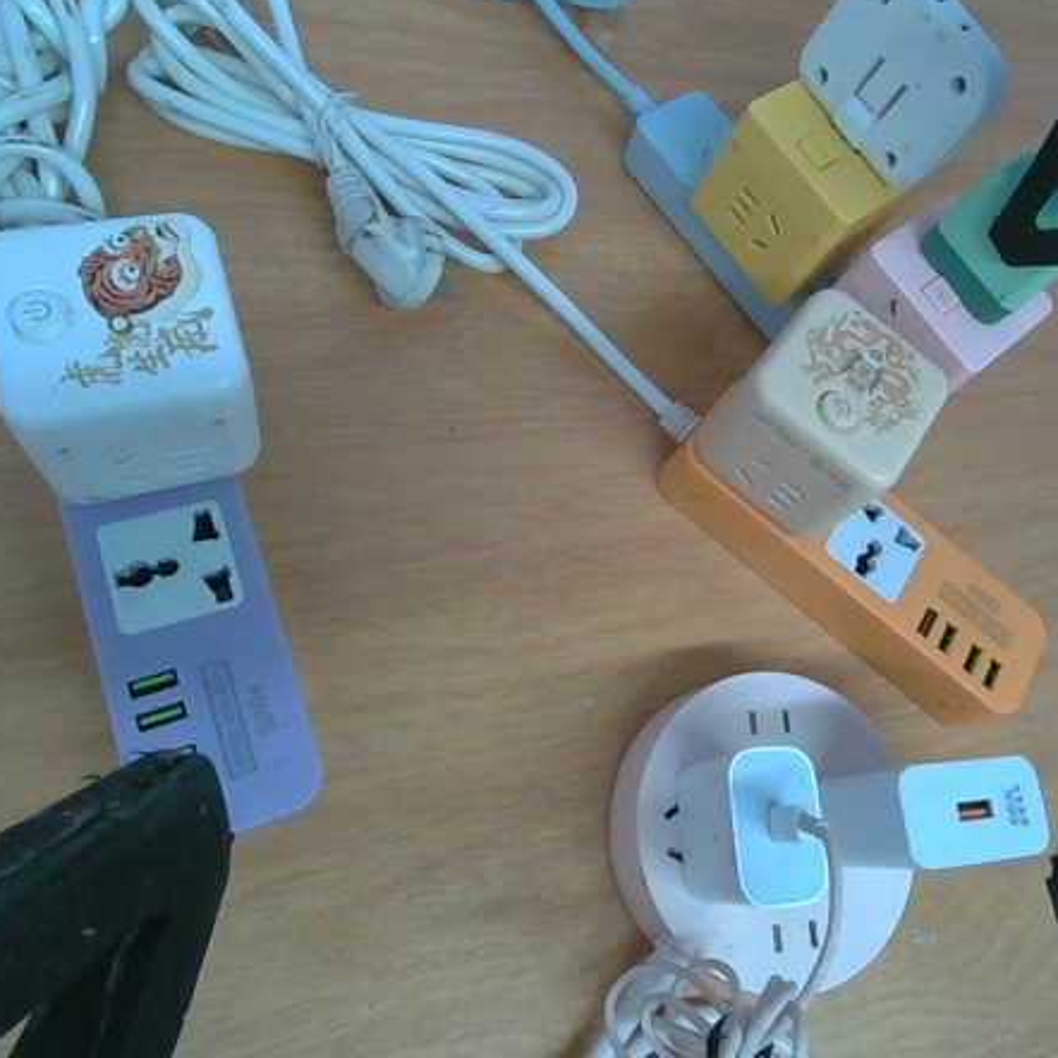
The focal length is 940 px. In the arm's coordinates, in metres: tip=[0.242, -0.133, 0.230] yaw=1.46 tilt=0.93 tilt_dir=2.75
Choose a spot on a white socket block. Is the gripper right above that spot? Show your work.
White socket block: at (123, 386)
Spot straight below the gripper: (389, 866)
Error right in the image ≈ -0.085 m
Error up in the image ≈ 0.103 m
Image right, in the arm's axes = (cos(yaw), sin(yaw)) = (cos(1.46), sin(1.46)) = (0.111, 0.994)
Image up, in the arm's axes = (-sin(yaw), cos(yaw)) = (-0.994, 0.111)
Move = error right · image right + error up · image up = -0.085 · (0.111, 0.994) + 0.103 · (-0.994, 0.111) = (-0.112, -0.073) m
Target = tip + move = (0.242, -0.133) + (-0.112, -0.073) = (0.130, -0.206) m
Distance to move = √((-0.112)² + (-0.073)²) = 0.134 m
Lined up (within 0.02 m)? 0.134 ≥ 0.02, so no
